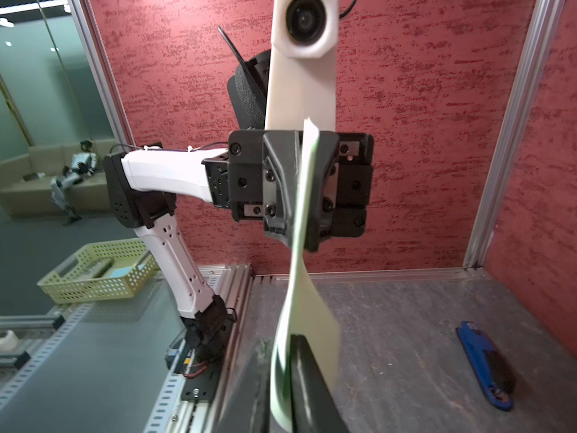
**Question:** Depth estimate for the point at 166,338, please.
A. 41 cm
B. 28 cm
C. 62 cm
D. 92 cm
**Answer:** C. 62 cm

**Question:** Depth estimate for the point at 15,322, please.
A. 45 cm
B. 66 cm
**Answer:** B. 66 cm

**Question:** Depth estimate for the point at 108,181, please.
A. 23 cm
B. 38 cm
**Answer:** B. 38 cm

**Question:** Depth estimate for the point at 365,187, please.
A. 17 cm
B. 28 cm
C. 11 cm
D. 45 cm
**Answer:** A. 17 cm

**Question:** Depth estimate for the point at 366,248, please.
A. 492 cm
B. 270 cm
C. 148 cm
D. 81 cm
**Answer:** D. 81 cm

